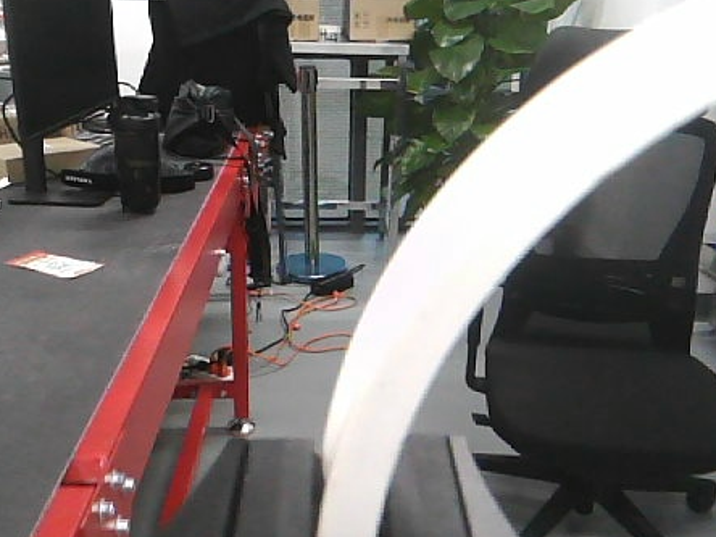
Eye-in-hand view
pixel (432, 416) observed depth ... 2.31 metres
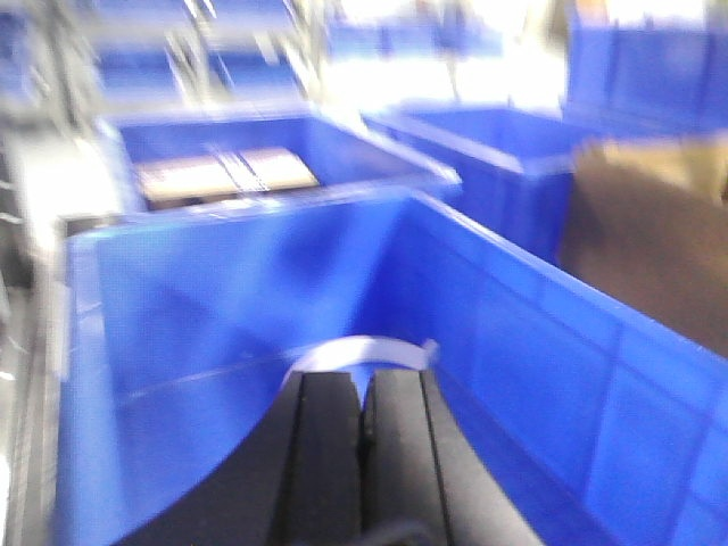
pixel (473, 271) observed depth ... 0.50 metres
